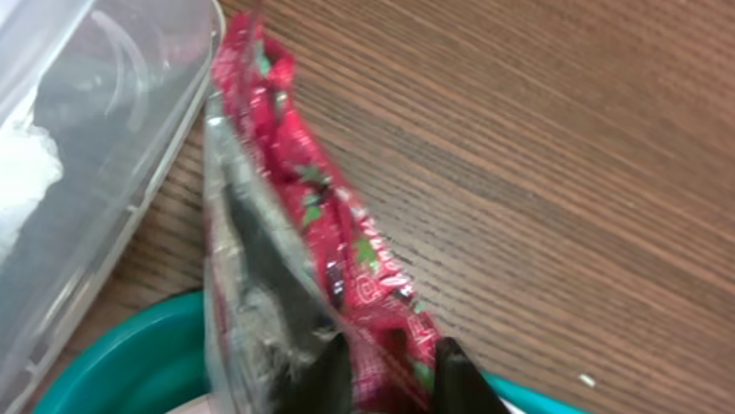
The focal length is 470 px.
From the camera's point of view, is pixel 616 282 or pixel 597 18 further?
pixel 597 18

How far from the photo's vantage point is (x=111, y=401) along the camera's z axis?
0.13 m

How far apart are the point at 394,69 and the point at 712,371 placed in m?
0.17

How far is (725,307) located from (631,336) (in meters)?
0.05

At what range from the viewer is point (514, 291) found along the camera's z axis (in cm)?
16.7

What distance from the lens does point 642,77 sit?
200 mm

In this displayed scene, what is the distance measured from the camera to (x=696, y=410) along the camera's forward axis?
0.17 meters

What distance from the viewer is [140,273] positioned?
141 mm

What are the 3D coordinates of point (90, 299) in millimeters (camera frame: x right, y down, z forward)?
(-77, 26, 136)

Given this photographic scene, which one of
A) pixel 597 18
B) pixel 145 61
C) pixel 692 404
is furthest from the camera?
pixel 597 18

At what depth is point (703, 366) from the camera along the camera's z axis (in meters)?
0.18

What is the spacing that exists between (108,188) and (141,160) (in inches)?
0.48

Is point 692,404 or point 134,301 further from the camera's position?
point 692,404

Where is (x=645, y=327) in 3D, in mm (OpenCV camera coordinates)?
(107, 46, 175)

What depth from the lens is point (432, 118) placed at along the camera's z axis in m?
0.17

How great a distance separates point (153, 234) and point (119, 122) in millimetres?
35

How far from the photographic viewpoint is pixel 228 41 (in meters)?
0.16

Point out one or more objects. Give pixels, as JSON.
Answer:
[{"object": "red snack wrapper", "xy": [323, 233]}, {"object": "clear tub", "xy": [61, 102]}]
